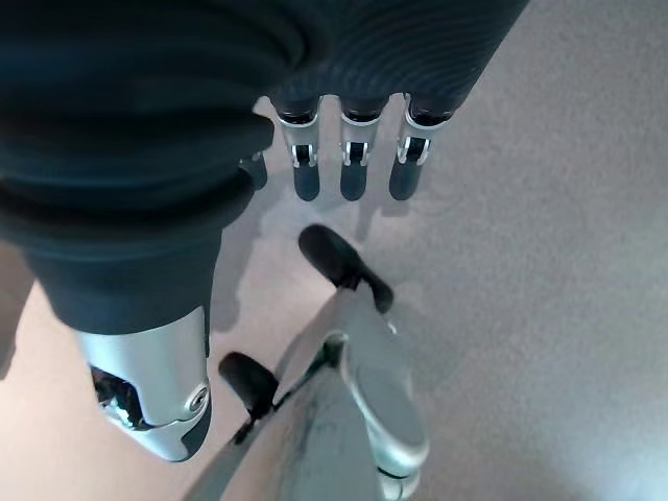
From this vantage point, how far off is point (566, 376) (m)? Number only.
0.528
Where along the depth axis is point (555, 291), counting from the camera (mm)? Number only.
513
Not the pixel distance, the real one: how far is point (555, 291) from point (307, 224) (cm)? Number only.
41.0
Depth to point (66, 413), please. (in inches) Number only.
29.8
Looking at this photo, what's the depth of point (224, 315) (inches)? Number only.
25.4
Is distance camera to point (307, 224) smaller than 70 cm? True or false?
True.
